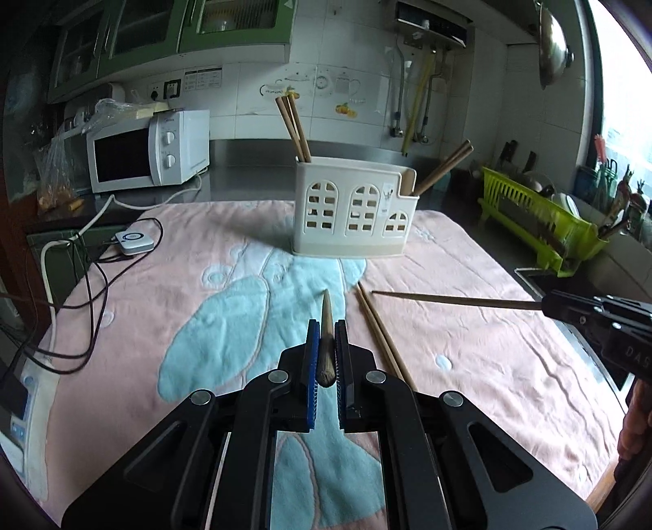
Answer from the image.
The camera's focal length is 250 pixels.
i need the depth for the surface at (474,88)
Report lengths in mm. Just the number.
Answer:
788
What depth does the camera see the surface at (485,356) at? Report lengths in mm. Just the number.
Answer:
246
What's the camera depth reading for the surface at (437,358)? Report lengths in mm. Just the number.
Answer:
244
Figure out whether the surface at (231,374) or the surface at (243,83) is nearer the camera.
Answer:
surface at (231,374)
